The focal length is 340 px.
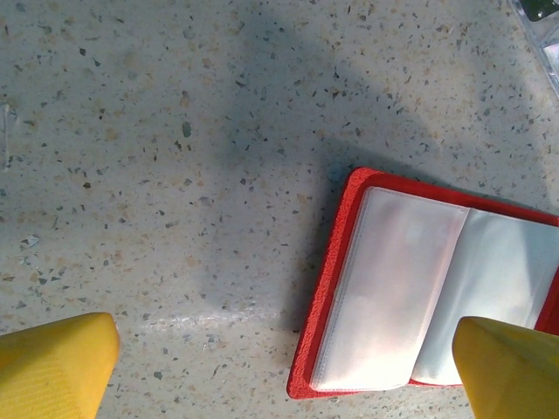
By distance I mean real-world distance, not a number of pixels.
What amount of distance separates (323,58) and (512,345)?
11.5 cm

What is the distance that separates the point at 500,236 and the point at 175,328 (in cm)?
16.3

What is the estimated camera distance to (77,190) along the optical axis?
0.402 feet

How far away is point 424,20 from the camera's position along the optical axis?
0.144 meters

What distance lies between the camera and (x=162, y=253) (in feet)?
0.445

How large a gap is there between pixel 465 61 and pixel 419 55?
2.5cm

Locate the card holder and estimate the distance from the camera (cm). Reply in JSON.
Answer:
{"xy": [420, 288], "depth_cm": 16.2}

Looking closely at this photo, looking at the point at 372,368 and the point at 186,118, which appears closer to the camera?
the point at 186,118

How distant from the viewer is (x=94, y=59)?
0.378 feet

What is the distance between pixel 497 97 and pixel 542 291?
4.55 inches

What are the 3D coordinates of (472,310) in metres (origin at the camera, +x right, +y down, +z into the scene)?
(0.101, 0.053, 0.176)

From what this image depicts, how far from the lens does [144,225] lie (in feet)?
0.431

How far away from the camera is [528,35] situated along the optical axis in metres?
0.159

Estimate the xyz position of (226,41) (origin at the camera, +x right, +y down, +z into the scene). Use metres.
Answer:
(-0.020, -0.062, 0.125)

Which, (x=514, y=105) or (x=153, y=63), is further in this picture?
(x=514, y=105)

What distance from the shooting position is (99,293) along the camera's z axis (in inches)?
5.21

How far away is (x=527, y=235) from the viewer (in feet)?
0.580

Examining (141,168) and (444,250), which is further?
(444,250)
